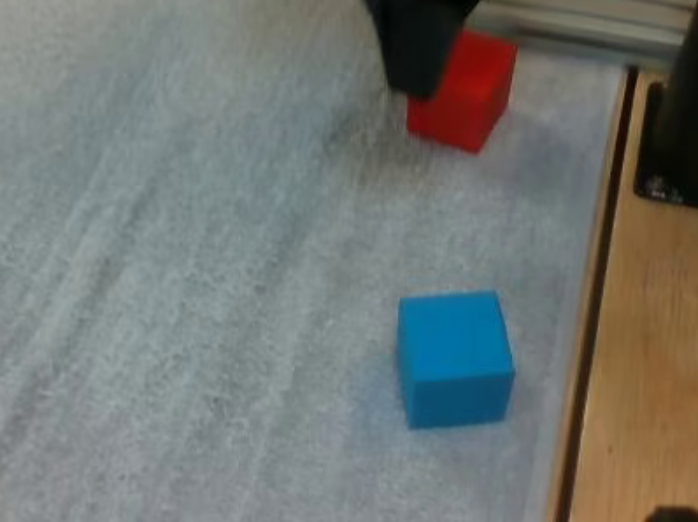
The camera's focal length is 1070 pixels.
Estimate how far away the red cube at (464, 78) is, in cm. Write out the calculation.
Real size: about 5.5 cm
Edge pixels: (445, 142), (479, 33)
Apparent size = sqrt((479 - 445)^2 + (142 - 33)^2) = 114 px
Distance = focal length * real size / apparent size = 1070 * 5.5 / 114 = 51.6 cm
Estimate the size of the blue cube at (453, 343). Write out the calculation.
Real size: about 5.7 cm
Edge pixels: (450, 294), (460, 425)
Apparent size = sqrt((460 - 450)^2 + (425 - 294)^2) = 131 px
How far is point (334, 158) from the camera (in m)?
0.539
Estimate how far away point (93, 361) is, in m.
0.476
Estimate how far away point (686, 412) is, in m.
0.457
